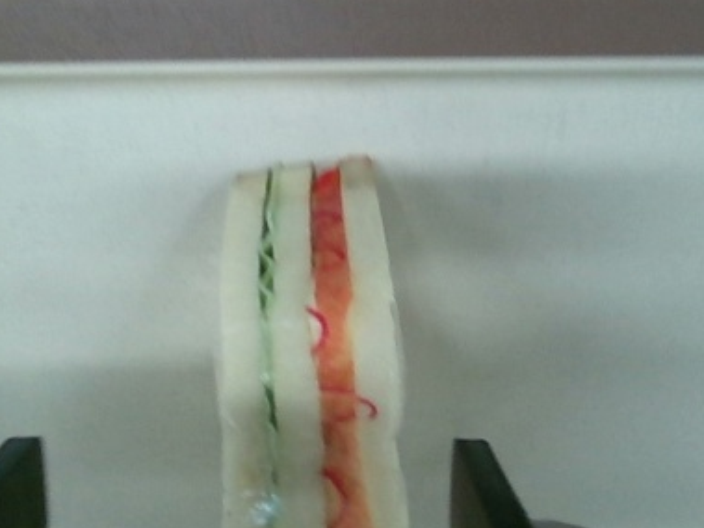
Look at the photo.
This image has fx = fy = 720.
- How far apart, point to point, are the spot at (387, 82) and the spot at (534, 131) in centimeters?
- 5.1 centimetres
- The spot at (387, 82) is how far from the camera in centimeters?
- 23.4 centimetres
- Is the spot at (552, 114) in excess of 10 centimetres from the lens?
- yep
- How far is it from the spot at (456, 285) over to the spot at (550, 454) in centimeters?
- 7.3 centimetres
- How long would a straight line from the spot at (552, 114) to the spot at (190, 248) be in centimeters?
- 12.9 centimetres
